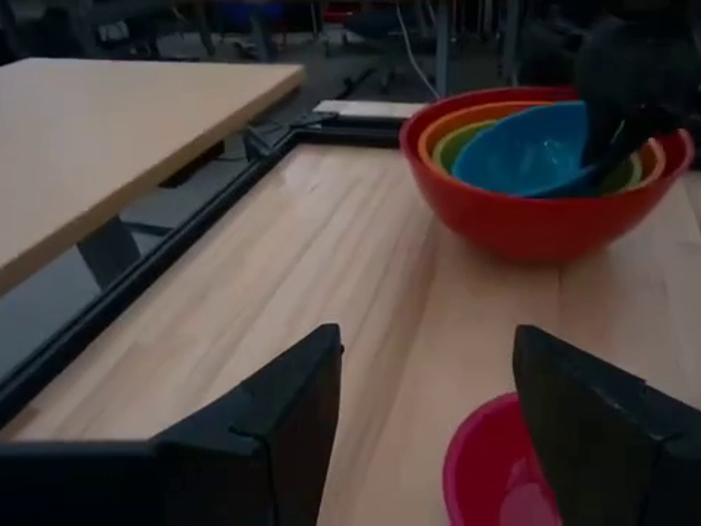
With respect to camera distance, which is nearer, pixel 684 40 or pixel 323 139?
pixel 684 40

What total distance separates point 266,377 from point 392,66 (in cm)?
394.8

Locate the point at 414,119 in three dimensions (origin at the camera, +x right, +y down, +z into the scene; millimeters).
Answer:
(66, -149, 487)

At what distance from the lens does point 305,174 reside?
0.67m

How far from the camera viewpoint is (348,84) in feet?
11.17

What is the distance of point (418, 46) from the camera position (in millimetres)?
3465

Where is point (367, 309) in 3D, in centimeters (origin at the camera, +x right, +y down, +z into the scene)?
(1.6, 4.2, 43.3)

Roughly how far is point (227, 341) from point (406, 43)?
3296mm

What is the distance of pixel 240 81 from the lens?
3.062ft

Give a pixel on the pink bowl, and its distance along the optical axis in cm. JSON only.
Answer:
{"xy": [498, 471], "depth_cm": 27.5}

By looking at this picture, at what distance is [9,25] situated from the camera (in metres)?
3.40

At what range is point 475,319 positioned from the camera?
1.325 feet

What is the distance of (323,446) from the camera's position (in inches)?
3.42

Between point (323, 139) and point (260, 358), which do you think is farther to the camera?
point (323, 139)

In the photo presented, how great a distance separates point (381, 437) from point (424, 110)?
13.25 inches

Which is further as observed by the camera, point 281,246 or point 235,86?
point 235,86

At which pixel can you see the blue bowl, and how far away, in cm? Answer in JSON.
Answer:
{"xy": [538, 146], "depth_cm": 48.8}

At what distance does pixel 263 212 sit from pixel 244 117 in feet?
0.97

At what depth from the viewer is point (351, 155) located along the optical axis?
70.7cm
